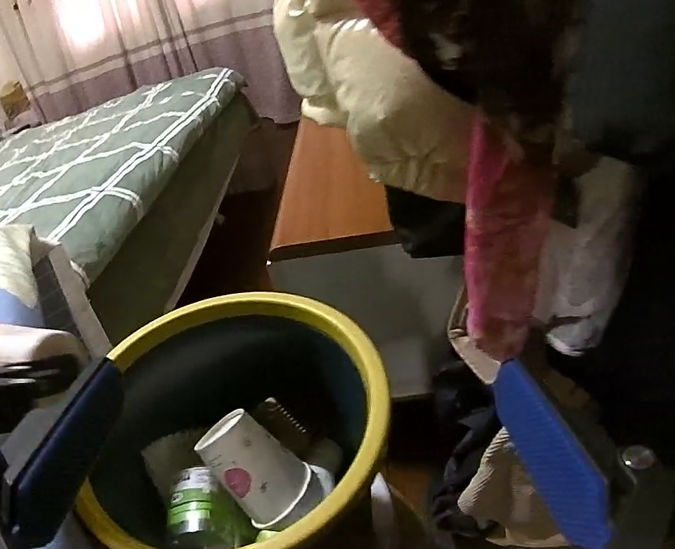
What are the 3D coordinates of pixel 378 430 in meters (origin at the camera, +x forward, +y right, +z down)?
(0.249, 0.024, 0.090)

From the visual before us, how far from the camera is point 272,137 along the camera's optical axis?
8.926 feet

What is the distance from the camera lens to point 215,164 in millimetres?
1599

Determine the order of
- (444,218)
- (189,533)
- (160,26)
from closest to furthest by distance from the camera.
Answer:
(189,533)
(444,218)
(160,26)

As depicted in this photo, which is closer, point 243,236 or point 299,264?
point 299,264

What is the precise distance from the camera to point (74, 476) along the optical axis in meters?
0.080

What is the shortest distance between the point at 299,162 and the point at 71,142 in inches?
49.70

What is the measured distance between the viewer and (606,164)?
16.8 centimetres

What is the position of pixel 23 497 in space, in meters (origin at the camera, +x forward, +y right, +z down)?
(0.061, -0.056, 0.043)

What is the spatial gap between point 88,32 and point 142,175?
2.340m

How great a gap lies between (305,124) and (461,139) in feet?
2.987

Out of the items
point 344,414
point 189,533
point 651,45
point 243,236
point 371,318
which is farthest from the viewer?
point 243,236

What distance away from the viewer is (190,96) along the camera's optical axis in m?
1.643

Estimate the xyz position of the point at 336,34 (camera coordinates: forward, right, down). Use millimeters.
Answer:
(258, 1, -151)

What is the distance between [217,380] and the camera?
386 millimetres

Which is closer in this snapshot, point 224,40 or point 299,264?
point 299,264

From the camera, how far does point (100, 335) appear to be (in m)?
0.607

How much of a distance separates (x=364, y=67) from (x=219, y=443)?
28.5 cm

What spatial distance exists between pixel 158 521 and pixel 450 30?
398 mm

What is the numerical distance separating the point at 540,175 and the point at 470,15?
3.26 inches

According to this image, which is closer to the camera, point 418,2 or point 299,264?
point 418,2

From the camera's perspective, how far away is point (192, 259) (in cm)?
135.0

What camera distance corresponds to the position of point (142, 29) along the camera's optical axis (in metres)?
2.507
